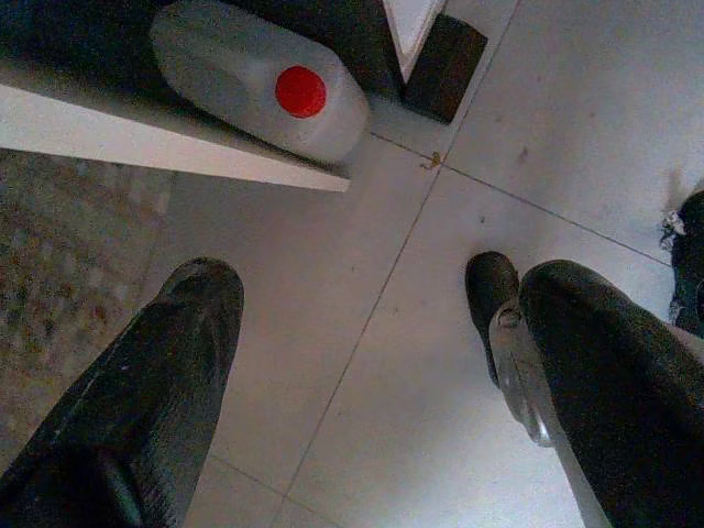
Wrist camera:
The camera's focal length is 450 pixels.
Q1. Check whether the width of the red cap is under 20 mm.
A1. no

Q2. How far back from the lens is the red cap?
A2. 377 mm

